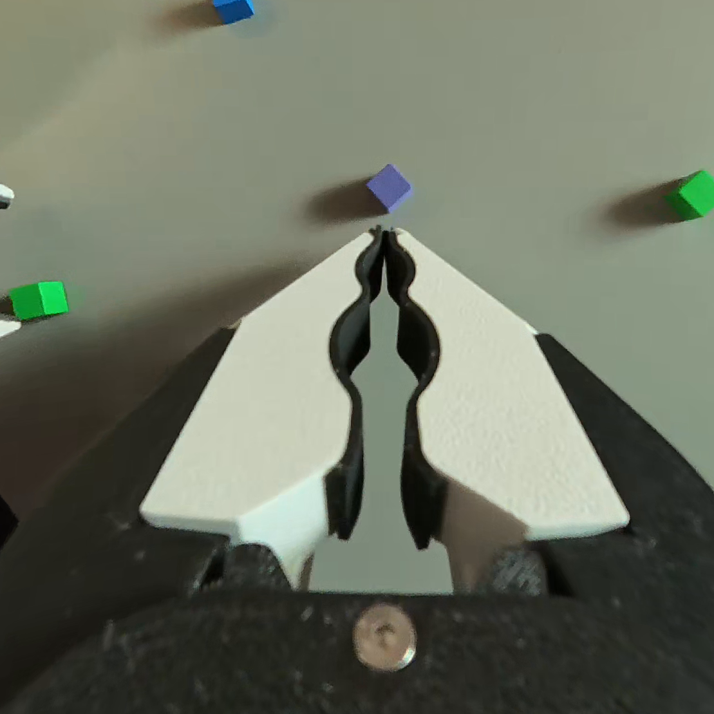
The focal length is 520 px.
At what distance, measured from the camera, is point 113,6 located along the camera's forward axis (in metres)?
0.16

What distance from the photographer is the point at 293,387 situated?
8.5 centimetres

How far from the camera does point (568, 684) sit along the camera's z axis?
5.1 cm

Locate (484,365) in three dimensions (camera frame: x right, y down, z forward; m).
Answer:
(0.022, 0.001, 0.087)

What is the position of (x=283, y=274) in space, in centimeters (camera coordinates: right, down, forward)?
(-2.3, -2.8, 16.5)

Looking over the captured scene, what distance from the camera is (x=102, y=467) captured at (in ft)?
0.25

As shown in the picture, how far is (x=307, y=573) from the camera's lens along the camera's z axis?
0.566 ft

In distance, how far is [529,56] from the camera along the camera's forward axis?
0.15 m

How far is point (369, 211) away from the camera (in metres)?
0.16

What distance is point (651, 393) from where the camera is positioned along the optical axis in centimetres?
15.6

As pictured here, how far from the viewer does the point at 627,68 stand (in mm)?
144

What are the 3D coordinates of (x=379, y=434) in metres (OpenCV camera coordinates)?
(0.008, 0.022, 0.168)
